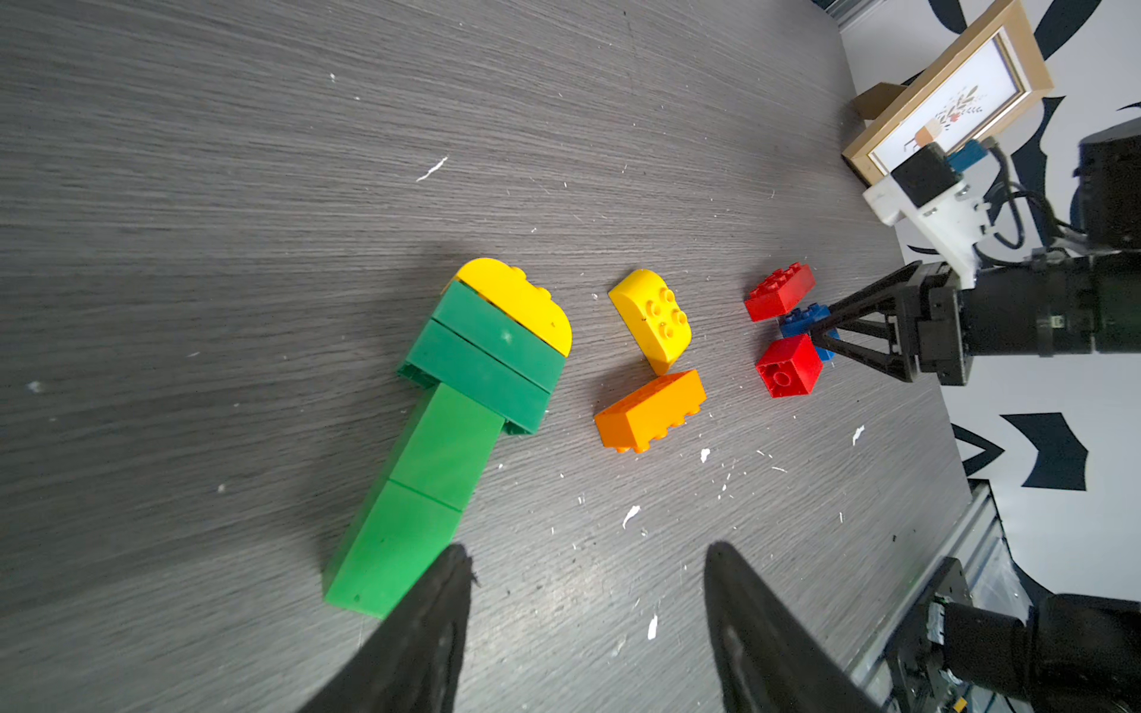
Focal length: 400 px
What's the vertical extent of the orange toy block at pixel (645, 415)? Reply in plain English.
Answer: It stands 0.032 m high.
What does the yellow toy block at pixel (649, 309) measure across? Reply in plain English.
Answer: Maybe 0.036 m.
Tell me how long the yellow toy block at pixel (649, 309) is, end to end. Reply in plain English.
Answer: Around 0.059 m long.
